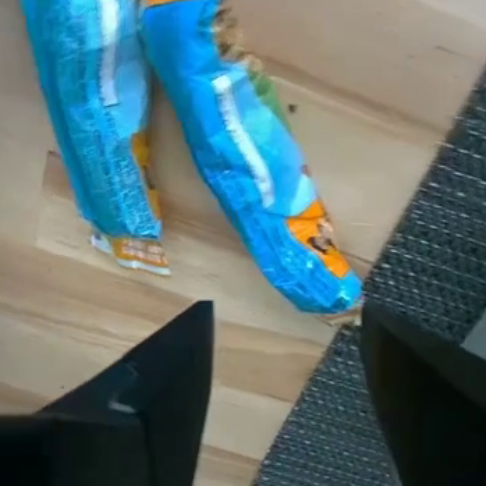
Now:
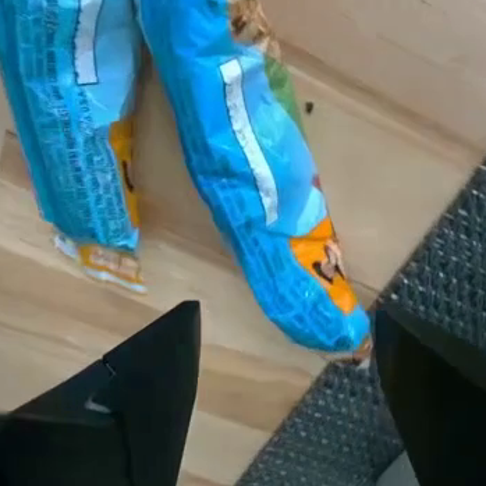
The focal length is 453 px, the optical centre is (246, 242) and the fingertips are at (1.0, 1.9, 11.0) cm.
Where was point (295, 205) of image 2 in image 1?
[288, 190]
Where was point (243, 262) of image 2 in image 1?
[246, 239]
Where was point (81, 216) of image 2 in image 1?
[113, 211]
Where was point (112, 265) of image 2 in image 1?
[140, 253]
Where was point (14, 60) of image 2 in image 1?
[55, 92]
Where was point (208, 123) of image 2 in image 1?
[207, 126]
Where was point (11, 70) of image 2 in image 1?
[53, 99]
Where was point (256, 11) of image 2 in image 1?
[238, 36]
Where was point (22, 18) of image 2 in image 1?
[60, 60]
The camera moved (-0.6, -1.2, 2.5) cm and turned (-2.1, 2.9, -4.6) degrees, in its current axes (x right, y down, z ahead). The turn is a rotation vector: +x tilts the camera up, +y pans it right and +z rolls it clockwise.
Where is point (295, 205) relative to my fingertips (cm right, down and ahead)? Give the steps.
In image 1: (288, 190)
Lens distortion: small
With the camera's turn undone = (288, 190) rotated by (2.1, -2.9, 4.6) degrees = (270, 176)
Parallax in y = 176 - 205 = -29 px
Pixels from centre = 176 - 242 = -66 px
Depth = (focal length × move down - pixels from centre × move ahead) / parallax = (453 × (-1.2) - (-66) × 2.5) / (-29) = (-543.6 - (-165)) / (-29) = -378.6 / (-29) = 13.1 cm
Right of the camera = (x - centre x) × depth / focal length = (295 - 246) × 13.1 / 453 = 1.4 cm
Down from the camera = (y - centre y) × depth / focal length = (205 - 242) × 13.1 / 453 = -1.1 cm
Offset = (right, down, depth) - fingertips = (1.4, -1.1, 13.1) - (1.0, 1.9, 11.0) = (0.4, -3.0, 2.1) cm
Between the fingers? no
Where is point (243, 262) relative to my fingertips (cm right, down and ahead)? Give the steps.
In image 1: (246, 239)
Lens distortion: small
With the camera's turn undone = (246, 239) rotated by (2.1, -2.9, 4.6) degrees = (224, 221)
Parallax in y = 221 - 262 = -41 px
Pixels from centre = 221 - 242 = -21 px
Depth = (focal length × move down - pixels from centre × move ahead) / parallax = (453 × (-1.2) - (-21) × 2.5) / (-41) = (-543.6 - (-52.5)) / (-41) = -491.1 / (-41) = 12.0 cm
Right of the camera = (x - centre x) × depth / focal length = (243 - 246) × 12.0 / 453 = -0.1 cm
Down from the camera = (y - centre y) × depth / focal length = (262 - 242) × 12.0 / 453 = 0.5 cm
Offset = (right, down, depth) - fingertips = (-0.1, 0.5, 12.0) - (1.0, 1.9, 11.0) = (-1.1, -1.4, 1.0) cm
Between the fingers? maybe
